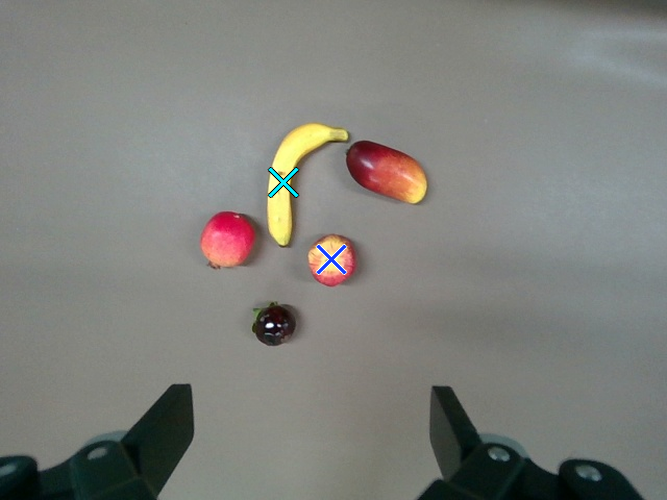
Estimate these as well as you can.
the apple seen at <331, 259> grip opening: 6 cm
